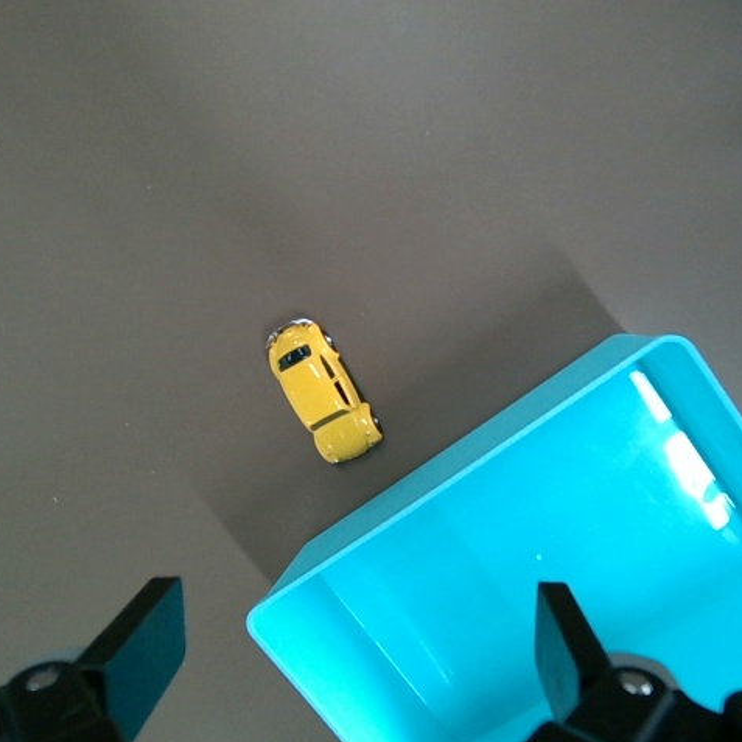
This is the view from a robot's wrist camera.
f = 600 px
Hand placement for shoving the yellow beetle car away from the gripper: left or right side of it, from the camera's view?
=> right
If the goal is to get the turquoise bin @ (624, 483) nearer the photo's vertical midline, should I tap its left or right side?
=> right
